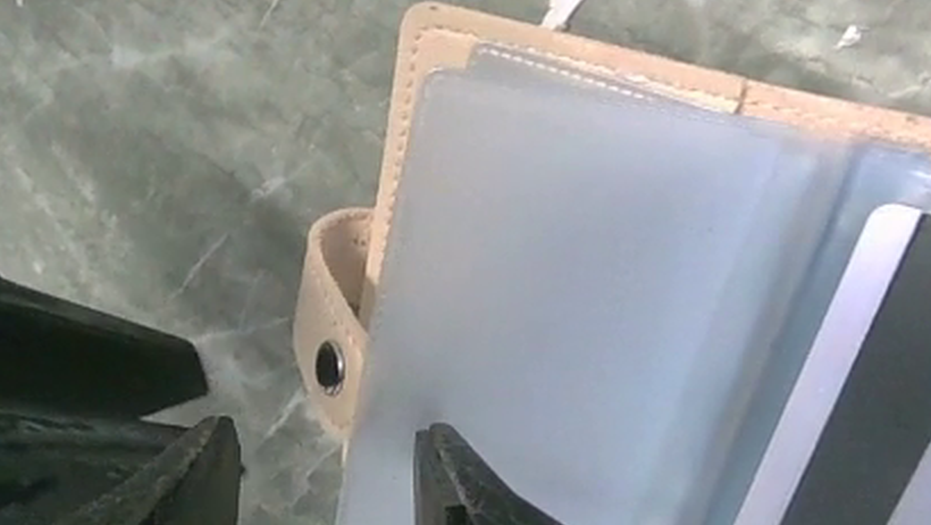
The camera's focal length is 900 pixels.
Q1. Is the thin credit card to the gripper's left or to its right?
A1. right

